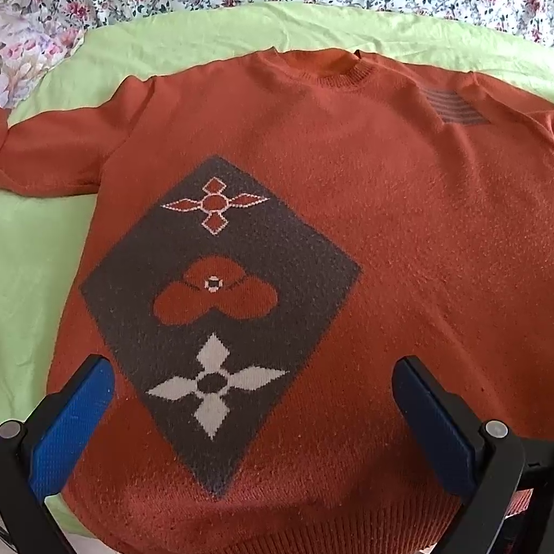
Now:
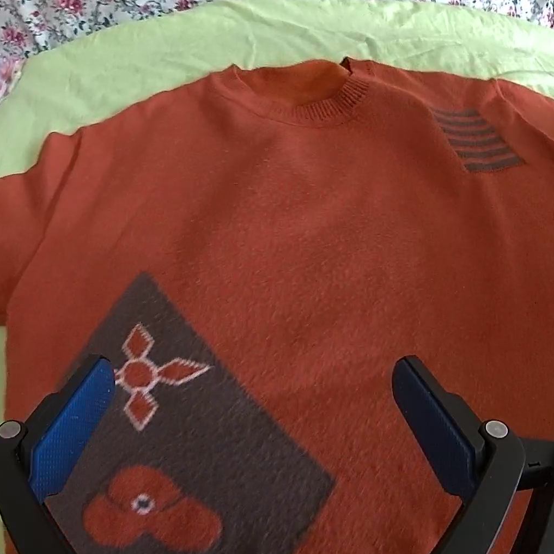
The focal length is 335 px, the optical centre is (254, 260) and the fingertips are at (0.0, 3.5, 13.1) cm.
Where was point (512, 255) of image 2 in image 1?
[476, 168]
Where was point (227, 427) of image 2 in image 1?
[282, 229]
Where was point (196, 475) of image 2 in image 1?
[259, 259]
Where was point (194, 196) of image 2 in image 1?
[250, 117]
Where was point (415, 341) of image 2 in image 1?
[406, 200]
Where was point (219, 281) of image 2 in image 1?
[272, 157]
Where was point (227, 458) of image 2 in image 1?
[282, 248]
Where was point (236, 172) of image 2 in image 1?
[280, 106]
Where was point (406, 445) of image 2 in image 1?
[408, 254]
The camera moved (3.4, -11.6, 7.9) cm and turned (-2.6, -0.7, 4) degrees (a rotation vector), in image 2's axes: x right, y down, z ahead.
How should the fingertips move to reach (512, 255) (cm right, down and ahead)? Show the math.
Same point in image 1: (476, 168)
Lens distortion: too large to triangulate
Estimated depth ≈ 18.4 cm
Right of the camera ≈ 18.1 cm
Down from the camera ≈ -0.3 cm
From the fingertips = (right, down, depth) − fingertips = (18.1, -0.3, 18.4) − (0.0, 3.5, 13.1) = (18.1, -3.8, 5.3) cm
Is that point where the fingertips would close? no
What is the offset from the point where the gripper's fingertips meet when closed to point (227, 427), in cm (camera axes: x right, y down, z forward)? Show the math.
Same point in image 1: (282, 229)
Lens distortion: noticeable, but triangulation still works here
Corrected for the turn = (282, 229) rotated by (2.6, 0.7, -4) degrees = (284, 212)
Shift in y = 212 − 427 = -215 px
Pixels from centre = 212 − 260 = -48 px
Depth = (focal length × move down − pixels from centre × move ahead) ÷ shift = (335 × (-11.6) − (-48) × 7.9) ÷ (-215) = (-3886 − (-379.2)) ÷ (-215) = -3506.8 ÷ (-215) = 16.3 cm
Right of the camera ≈ -1.4 cm
Down from the camera ≈ 8.9 cm
From the fingertips = (right, down, depth) − fingertips = (-1.4, 8.9, 16.3) − (0.0, 3.5, 13.1) = (-1.4, 5.4, 3.2) cm
Is that point where the fingertips would close? no
